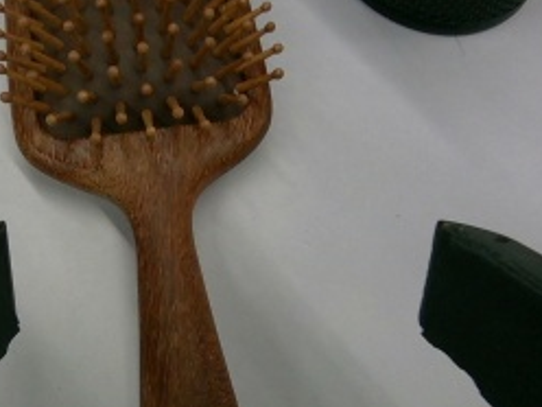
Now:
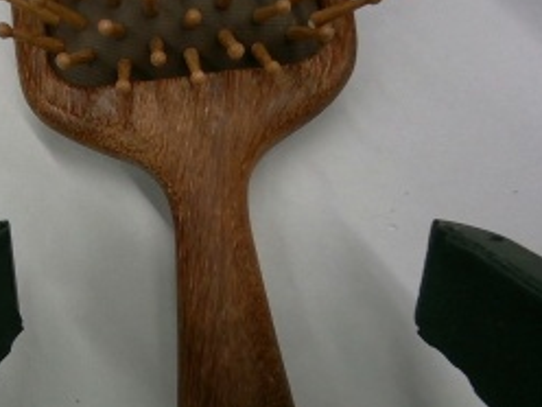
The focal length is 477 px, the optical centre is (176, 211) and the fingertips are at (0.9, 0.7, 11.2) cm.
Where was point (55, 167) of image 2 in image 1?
[40, 202]
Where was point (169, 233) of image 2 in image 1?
[132, 250]
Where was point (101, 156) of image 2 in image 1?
[78, 191]
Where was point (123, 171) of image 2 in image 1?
[95, 204]
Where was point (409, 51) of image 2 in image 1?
[314, 111]
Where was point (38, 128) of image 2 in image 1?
[27, 170]
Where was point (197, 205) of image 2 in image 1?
[153, 227]
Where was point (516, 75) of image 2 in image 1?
[395, 129]
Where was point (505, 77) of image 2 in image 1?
[387, 131]
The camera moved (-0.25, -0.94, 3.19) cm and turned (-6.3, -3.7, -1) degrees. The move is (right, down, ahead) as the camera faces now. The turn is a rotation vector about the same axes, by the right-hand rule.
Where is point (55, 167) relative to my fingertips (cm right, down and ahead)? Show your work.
Same point in image 1: (40, 202)
Lens distortion: small
Without the rotation = (40, 202) rotated by (6.3, 3.7, 1) degrees = (72, 148)
Shift in y = 148 - 167 = -19 px
Pixels from centre = 148 - 211 = -63 px
Depth = (focal length × move down - pixels from centre × move ahead) / shift = (477 × (-0.94) - (-63) × 3.19) / (-19) = (-448.38 - (-200.97)) / (-19) = -247.41 / (-19) = 13.0 cm
Right of the camera = (x - centre x) × depth / focal length = (55 - 176) × 13.0 / 477 = -3.3 cm
Down from the camera = (y - centre y) × depth / focal length = (167 - 211) × 13.0 / 477 = -1.2 cm
Offset = (right, down, depth) - fingertips = (-3.3, -1.2, 13.0) - (0.9, 0.7, 11.2) = (-4.2, -1.9, 1.8) cm
Would closing now pinch that exact spot? no
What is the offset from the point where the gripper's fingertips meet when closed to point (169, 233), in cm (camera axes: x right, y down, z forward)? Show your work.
Same point in image 1: (132, 250)
Lens distortion: small
Without the rotation = (132, 250) rotated by (6.3, 3.7, 1) degrees = (163, 197)
Shift in y = 197 - 233 = -36 px
Pixels from centre = 197 - 211 = -14 px
Depth = (focal length × move down - pixels from centre × move ahead) / shift = (477 × (-0.94) - (-14) × 3.19) / (-36) = (-448.38 - (-44.66)) / (-36) = -403.72 / (-36) = 11.2 cm
Right of the camera = (x - centre x) × depth / focal length = (169 - 176) × 11.2 / 477 = -0.2 cm
Down from the camera = (y - centre y) × depth / focal length = (233 - 211) × 11.2 / 477 = 0.5 cm
Offset = (right, down, depth) - fingertips = (-0.2, 0.5, 11.2) - (0.9, 0.7, 11.2) = (-1.1, -0.2, 0.0) cm
Would closing now pinch that exact spot? yes
